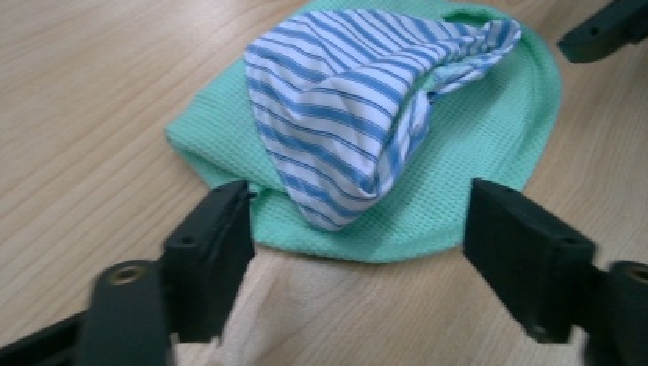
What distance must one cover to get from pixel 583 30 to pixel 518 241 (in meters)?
0.112

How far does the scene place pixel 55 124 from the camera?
17.1 centimetres

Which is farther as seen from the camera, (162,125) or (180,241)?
(162,125)

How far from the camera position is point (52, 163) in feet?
0.525

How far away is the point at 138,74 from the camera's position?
18.7 cm

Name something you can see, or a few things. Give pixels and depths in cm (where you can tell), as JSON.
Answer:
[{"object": "striped cloth", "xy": [343, 96], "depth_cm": 12.4}, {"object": "green cloth", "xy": [475, 175]}]

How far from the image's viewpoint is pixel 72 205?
0.151 meters

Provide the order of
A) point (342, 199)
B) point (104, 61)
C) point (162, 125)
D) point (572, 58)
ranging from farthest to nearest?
point (104, 61)
point (162, 125)
point (572, 58)
point (342, 199)

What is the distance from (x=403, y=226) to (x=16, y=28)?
25.2cm

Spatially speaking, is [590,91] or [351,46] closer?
[351,46]

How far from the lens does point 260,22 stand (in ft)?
0.682

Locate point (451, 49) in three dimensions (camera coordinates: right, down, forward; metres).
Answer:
(0.055, -0.058, 0.146)

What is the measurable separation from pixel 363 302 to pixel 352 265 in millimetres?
15

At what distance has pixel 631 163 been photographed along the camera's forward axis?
0.164 meters

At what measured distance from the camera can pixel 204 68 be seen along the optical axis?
19.0 centimetres

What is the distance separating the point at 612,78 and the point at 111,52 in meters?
0.284

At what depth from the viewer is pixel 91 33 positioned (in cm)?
20.2

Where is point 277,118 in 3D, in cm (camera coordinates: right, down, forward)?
(-1.9, -2.7, 14.2)
